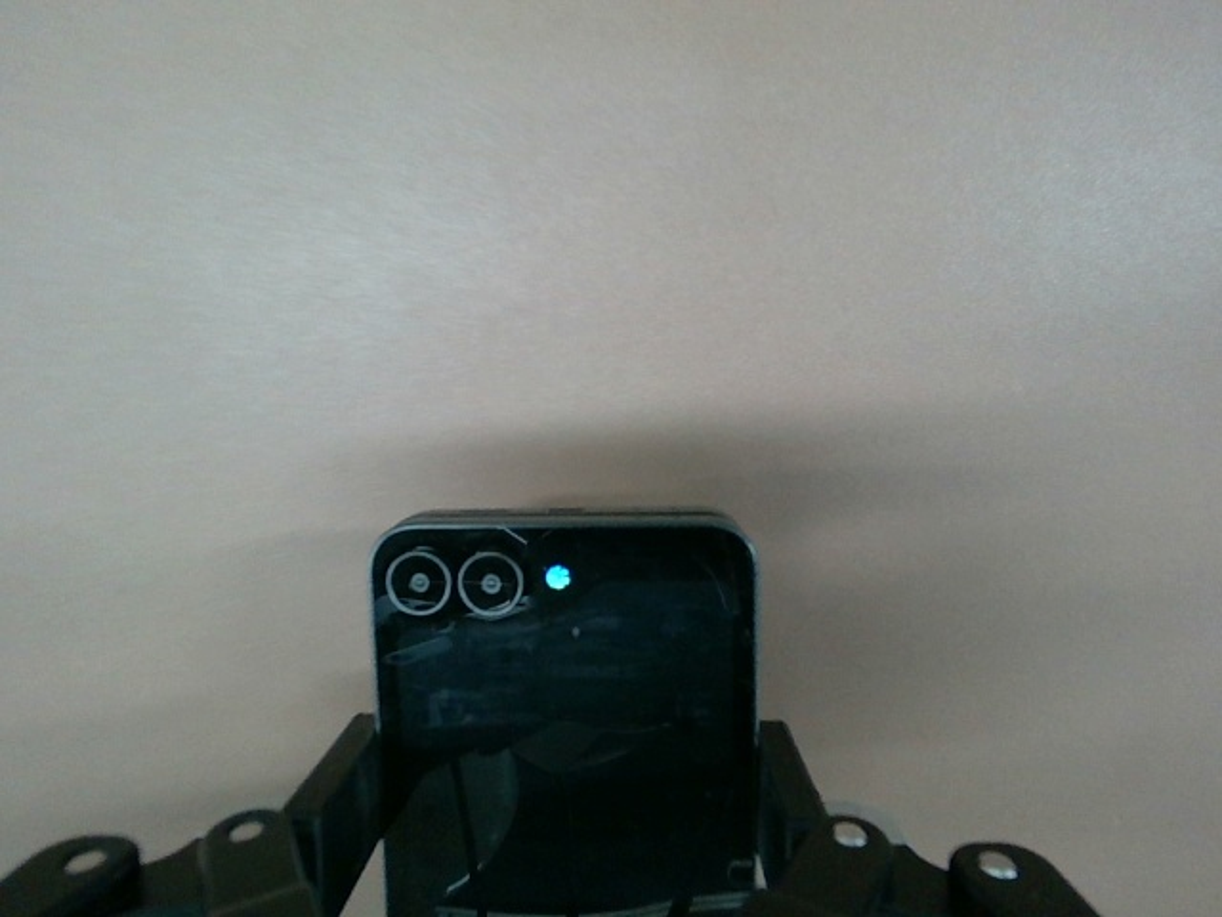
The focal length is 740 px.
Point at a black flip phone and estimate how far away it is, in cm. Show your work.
Position in the image: (566, 650)
Opposite edges: (379, 713), (755, 713)
Size in pixels = 755 − 379 = 376 px
Physical size ≈ 6.9 cm
Depth = focal length × physical size ÷ size in pixels = 740 × 6.9 ÷ 376 = 13.6 cm
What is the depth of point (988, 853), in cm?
10.3
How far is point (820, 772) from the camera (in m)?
0.226
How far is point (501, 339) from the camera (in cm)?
19.8
